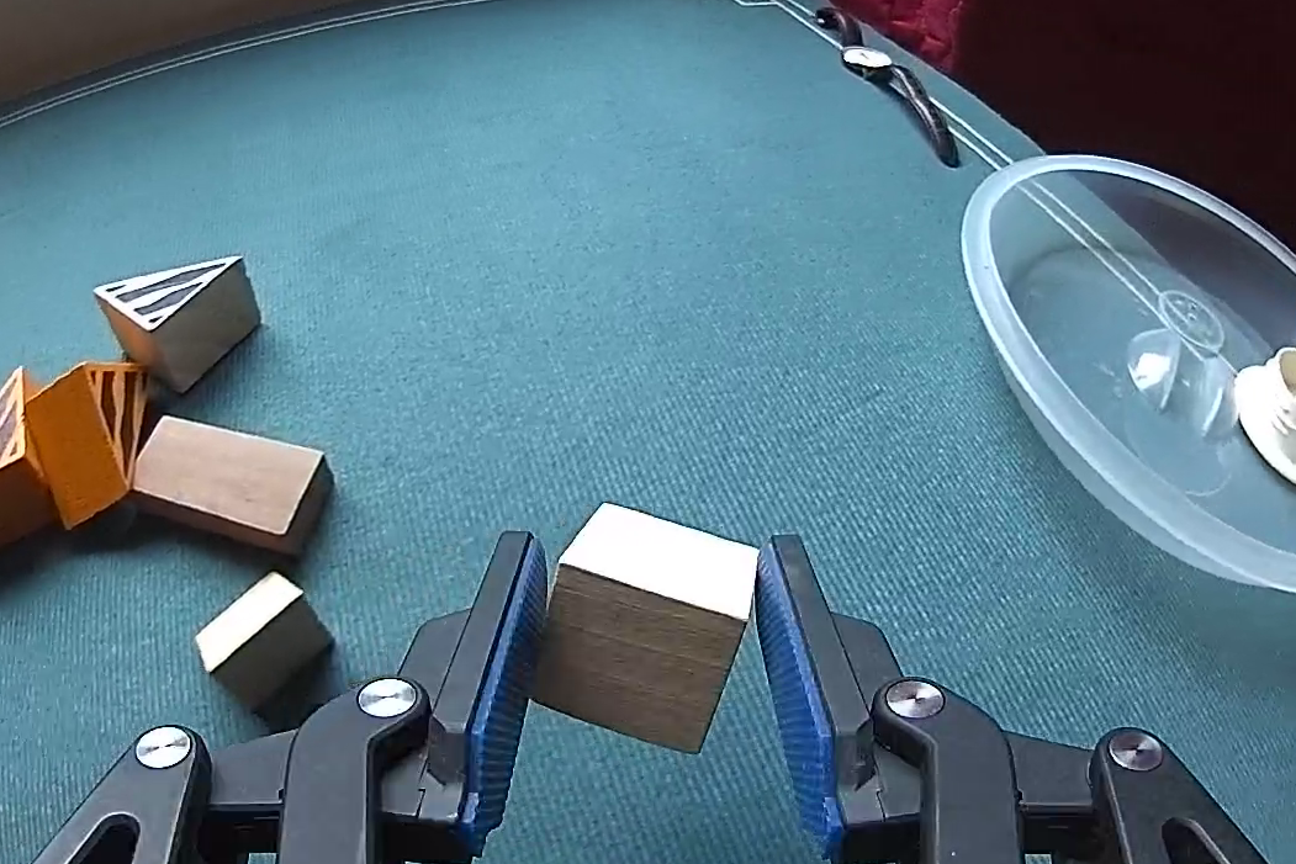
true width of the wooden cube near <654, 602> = 1.1 inches
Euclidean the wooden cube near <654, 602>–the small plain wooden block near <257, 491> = 5.1 inches
